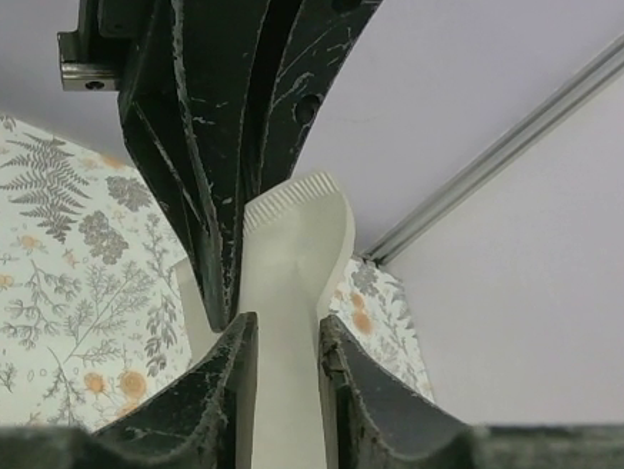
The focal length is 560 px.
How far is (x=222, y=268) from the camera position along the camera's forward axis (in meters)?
0.171

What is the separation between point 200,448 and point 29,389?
48.3cm

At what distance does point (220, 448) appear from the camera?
88 mm

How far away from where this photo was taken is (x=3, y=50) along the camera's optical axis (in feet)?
2.144

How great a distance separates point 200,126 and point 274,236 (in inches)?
1.62

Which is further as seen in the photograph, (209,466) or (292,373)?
(292,373)

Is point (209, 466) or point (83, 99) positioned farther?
point (83, 99)

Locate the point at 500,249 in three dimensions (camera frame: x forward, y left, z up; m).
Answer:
(0.844, -0.281, -0.023)

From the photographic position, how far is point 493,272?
2.757 ft

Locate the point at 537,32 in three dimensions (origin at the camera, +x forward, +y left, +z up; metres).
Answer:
(0.742, -0.292, 0.261)

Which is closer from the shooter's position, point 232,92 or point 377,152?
point 232,92

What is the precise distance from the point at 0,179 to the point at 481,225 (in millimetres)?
670

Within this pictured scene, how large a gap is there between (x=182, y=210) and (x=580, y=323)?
65.9 centimetres

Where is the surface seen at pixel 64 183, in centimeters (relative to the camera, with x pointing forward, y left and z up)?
(64.4, 28.8, 5.9)

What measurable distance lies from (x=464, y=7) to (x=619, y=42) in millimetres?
234

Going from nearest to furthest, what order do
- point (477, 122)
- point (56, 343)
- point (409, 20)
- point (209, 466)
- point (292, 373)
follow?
point (209, 466) → point (292, 373) → point (56, 343) → point (409, 20) → point (477, 122)

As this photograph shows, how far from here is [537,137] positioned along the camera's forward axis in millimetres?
847

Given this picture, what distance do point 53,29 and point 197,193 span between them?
0.582 m

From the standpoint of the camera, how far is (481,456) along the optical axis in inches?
1.50

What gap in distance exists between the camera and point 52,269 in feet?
1.853

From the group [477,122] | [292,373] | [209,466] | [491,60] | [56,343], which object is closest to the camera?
[209,466]

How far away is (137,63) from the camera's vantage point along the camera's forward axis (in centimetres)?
15.8

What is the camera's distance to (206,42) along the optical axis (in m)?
0.128
